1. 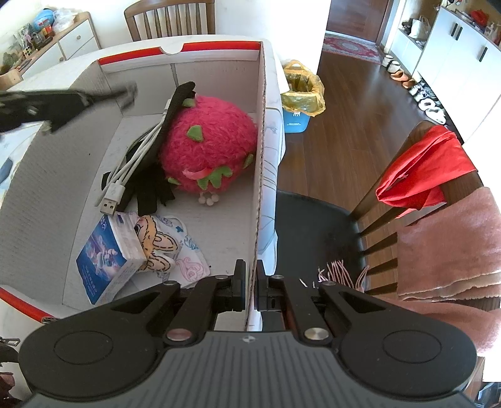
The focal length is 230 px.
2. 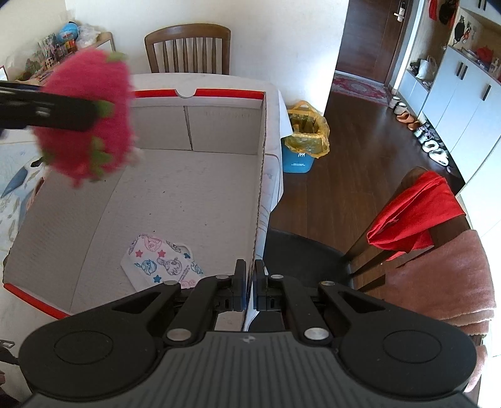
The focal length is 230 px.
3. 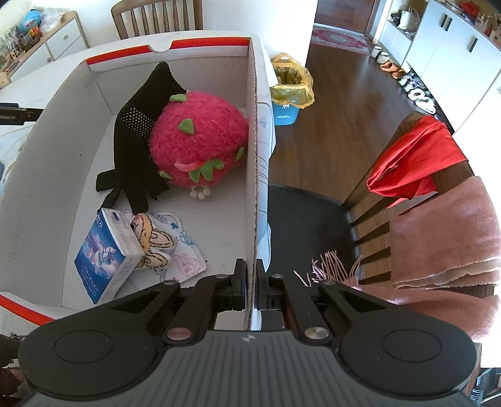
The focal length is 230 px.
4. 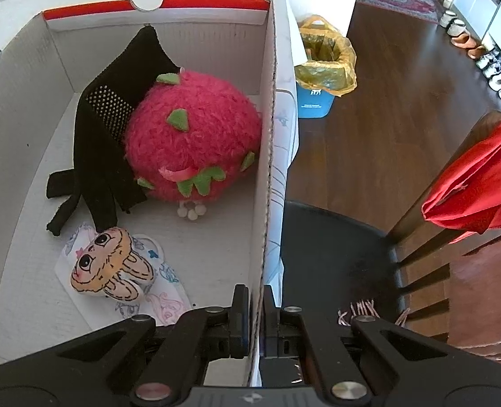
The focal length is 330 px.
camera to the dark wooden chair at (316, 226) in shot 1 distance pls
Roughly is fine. Around 58 centimetres.
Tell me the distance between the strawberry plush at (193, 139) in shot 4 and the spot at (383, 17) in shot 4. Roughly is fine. Close to 218 centimetres.
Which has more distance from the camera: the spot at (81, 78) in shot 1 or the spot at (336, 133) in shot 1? The more distant is the spot at (336, 133) in shot 1.
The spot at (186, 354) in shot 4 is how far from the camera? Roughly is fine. The camera is 7 centimetres from the spot at (186, 354) in shot 4.
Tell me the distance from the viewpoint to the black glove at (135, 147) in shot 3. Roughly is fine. Approximately 19 centimetres.
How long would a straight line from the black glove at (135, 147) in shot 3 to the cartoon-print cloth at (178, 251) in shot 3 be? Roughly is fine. Best guess: 10 centimetres.
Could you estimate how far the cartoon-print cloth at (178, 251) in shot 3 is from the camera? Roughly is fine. 20 centimetres, roughly.
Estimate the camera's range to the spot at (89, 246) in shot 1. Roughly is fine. 17 centimetres or so.
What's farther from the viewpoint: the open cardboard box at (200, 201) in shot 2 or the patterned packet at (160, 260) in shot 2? The open cardboard box, by depth.
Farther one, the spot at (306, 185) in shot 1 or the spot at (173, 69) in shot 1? That would be the spot at (306, 185) in shot 1.
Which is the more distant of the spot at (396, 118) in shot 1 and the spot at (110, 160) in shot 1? The spot at (396, 118) in shot 1 is further.
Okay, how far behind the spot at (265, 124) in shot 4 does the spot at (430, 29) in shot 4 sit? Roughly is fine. Approximately 162 centimetres.
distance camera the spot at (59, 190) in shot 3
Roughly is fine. Depth: 19 centimetres.
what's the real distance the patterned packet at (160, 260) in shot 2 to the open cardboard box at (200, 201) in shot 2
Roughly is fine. Somewhere around 9 centimetres.
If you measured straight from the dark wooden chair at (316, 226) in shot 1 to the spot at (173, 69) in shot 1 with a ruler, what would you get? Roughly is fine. Somewhere around 49 centimetres.
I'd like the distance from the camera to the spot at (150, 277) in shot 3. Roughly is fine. Looks like 20 centimetres.
